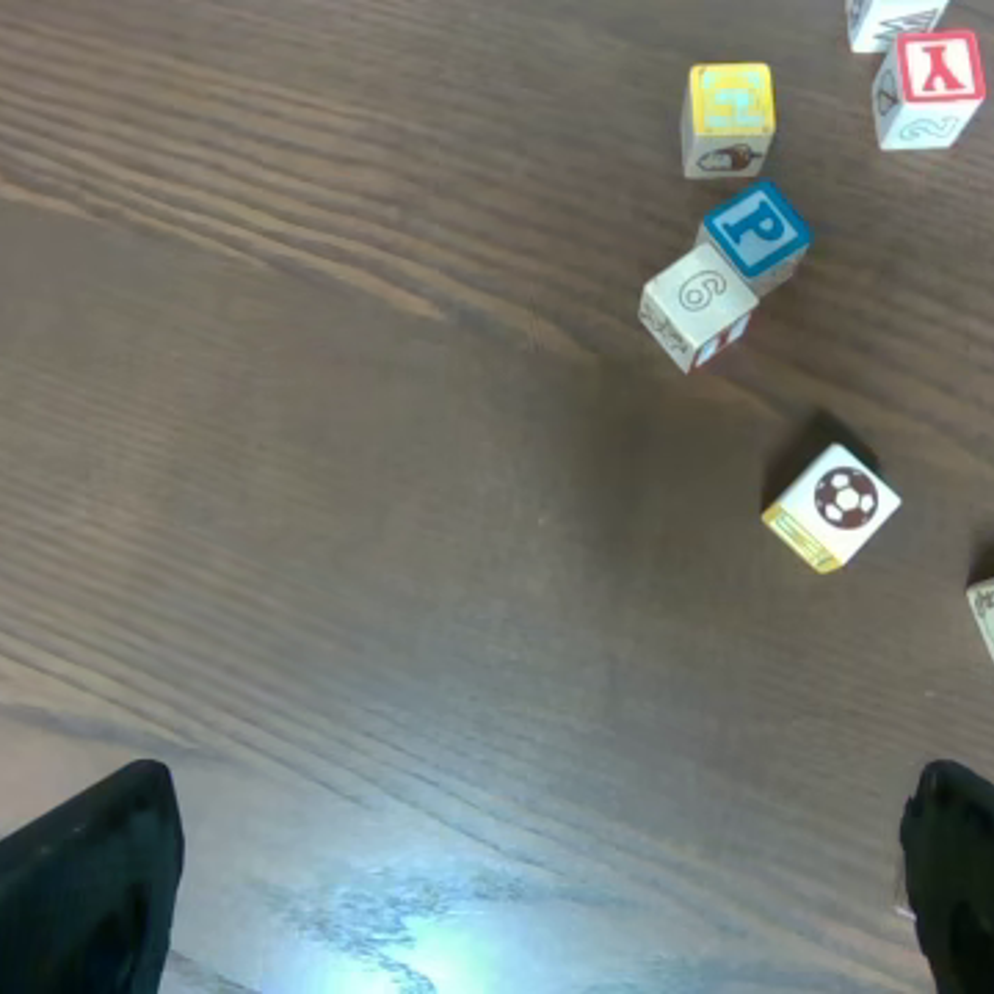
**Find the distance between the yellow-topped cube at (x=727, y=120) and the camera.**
33.2 cm

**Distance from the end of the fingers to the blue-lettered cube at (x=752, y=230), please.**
27.3 cm

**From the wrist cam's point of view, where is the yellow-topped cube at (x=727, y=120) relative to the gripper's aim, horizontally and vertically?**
right 7.2 cm, then up 5.2 cm

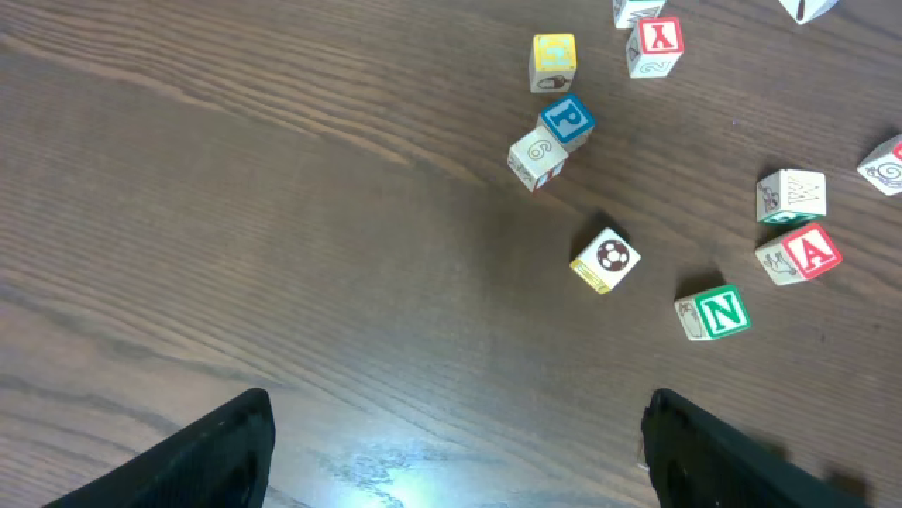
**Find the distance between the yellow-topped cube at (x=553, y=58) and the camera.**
33.5 cm

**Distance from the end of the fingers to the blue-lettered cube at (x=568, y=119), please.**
27.6 cm

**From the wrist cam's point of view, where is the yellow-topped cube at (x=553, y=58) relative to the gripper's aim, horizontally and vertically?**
right 7.3 cm, then up 5.4 cm

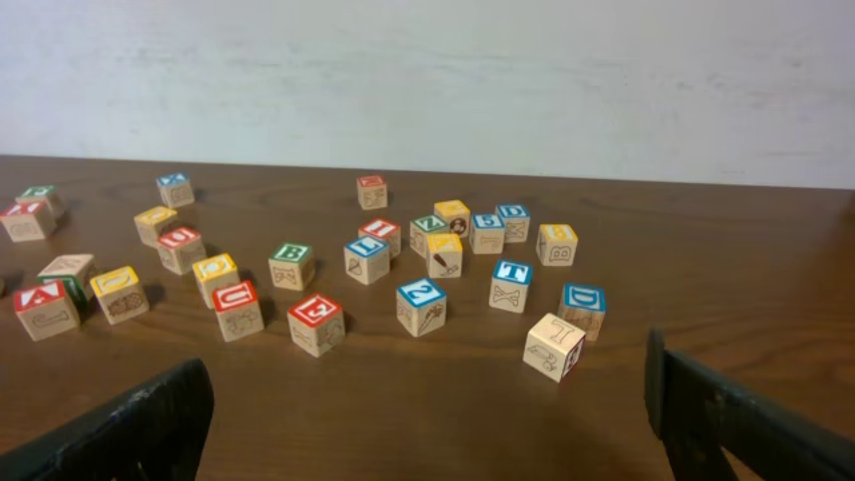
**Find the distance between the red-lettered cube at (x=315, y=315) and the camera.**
31.4 cm

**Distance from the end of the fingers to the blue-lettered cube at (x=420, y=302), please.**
23.3 cm

